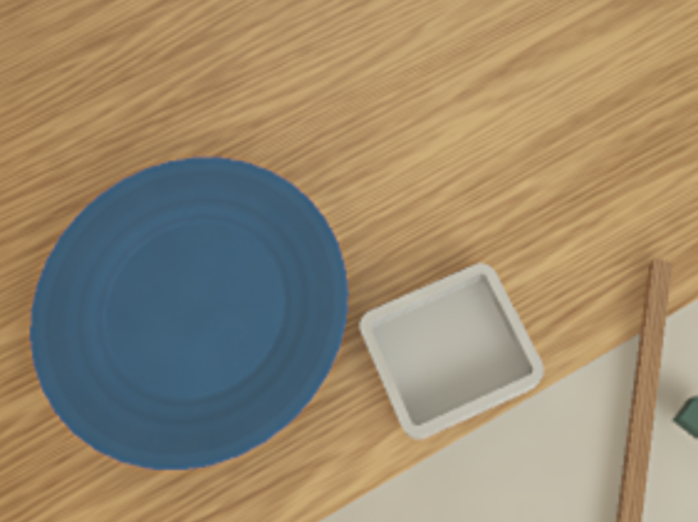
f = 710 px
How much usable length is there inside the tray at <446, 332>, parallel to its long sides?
Around 94 mm.

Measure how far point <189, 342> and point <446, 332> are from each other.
Around 199 mm.

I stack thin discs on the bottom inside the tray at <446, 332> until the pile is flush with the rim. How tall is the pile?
Around 21 mm.

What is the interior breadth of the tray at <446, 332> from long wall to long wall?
Around 83 mm.

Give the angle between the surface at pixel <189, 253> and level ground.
Around 0 deg.

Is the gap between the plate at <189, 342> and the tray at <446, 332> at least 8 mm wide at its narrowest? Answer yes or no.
Yes.

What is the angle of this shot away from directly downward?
Around 19 deg.

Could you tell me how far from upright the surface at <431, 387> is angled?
Around 90 deg.

